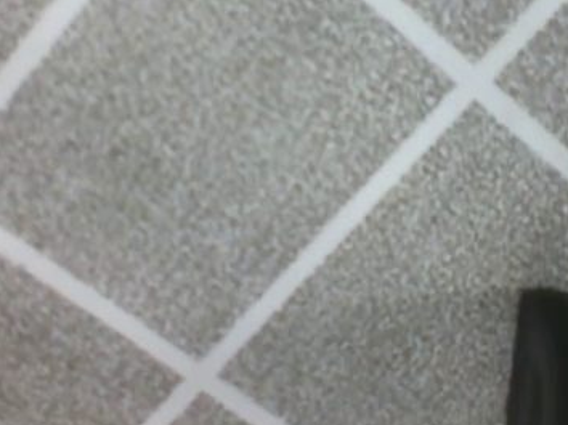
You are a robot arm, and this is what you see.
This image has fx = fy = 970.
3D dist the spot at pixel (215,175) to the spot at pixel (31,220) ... 2.3 centimeters
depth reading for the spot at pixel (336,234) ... 12.3 centimeters
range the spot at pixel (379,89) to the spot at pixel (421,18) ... 1.0 centimeters
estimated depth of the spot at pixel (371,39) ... 11.3 centimeters
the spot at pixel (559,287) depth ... 12.7 centimeters
